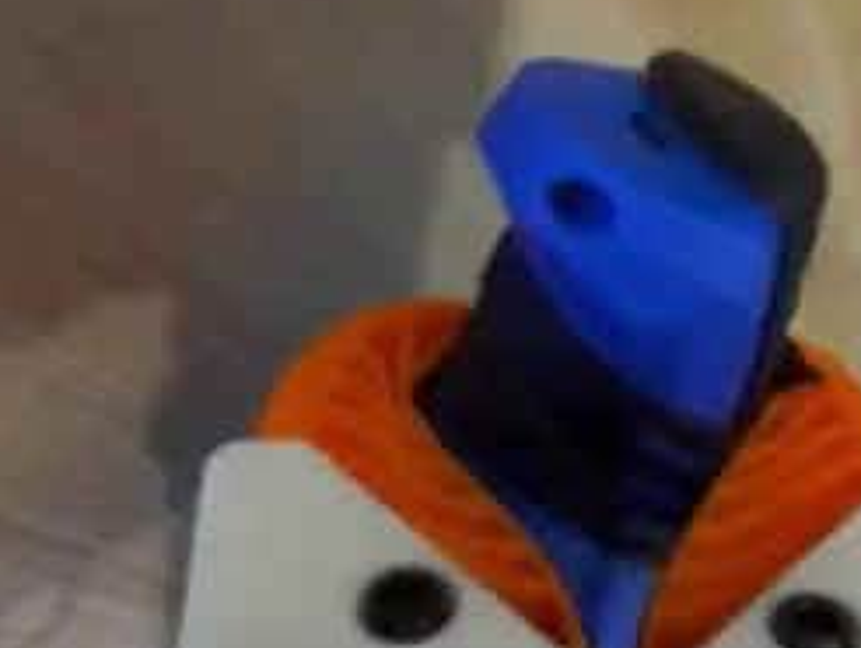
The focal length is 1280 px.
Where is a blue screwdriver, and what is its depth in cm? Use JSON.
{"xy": [635, 295], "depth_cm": 15.3}
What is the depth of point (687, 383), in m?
0.156
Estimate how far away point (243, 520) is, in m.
0.138
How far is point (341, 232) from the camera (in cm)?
20.7
